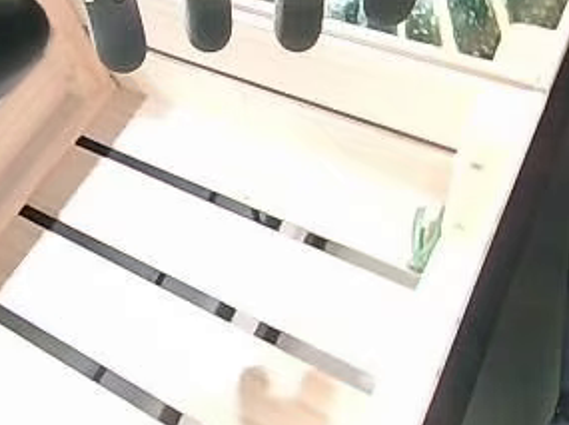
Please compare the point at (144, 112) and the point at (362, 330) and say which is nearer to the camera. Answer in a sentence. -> The point at (362, 330) is closer to the camera.
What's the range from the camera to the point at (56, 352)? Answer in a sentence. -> The point at (56, 352) sits about 44.6cm away.
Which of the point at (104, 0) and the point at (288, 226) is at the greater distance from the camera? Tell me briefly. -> Probably the point at (288, 226).
